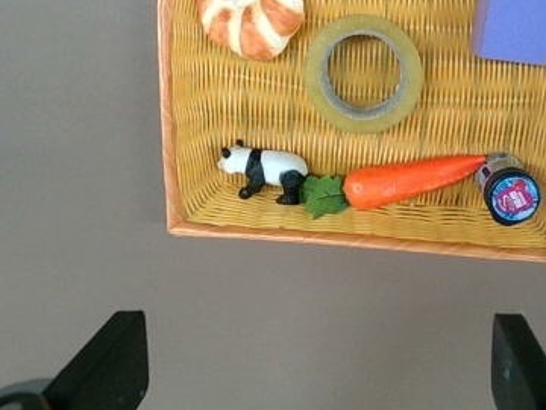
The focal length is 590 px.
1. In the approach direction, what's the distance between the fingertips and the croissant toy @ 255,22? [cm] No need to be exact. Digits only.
39
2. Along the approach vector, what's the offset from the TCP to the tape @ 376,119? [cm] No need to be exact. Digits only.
42
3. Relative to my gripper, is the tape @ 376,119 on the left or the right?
right
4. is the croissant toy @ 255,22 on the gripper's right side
no
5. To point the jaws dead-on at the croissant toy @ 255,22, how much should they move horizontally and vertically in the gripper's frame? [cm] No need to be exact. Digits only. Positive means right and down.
(-8, -12)
